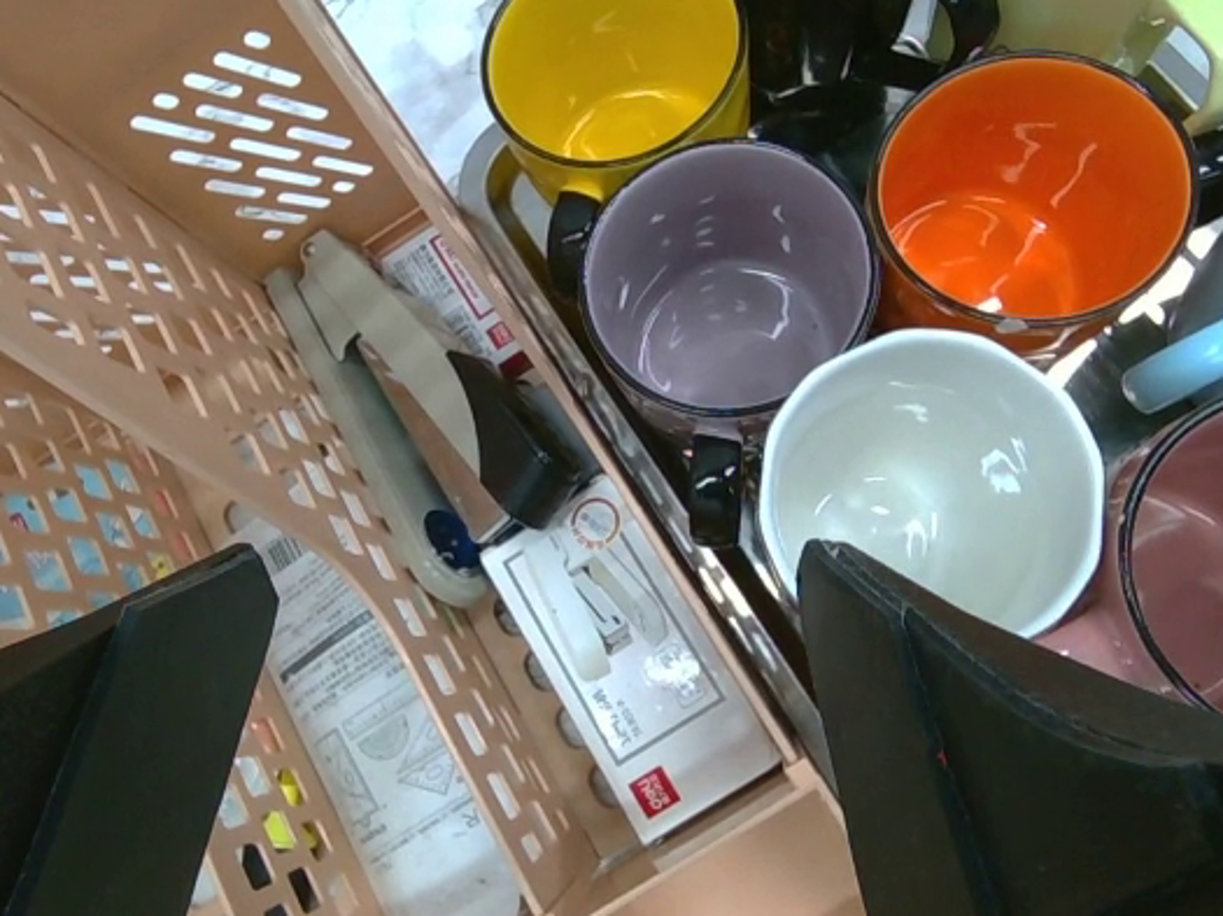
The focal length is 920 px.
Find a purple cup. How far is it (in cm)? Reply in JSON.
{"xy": [732, 269], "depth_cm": 34.5}
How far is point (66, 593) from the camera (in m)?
0.273
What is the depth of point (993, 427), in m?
0.238
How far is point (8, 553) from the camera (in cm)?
25.9
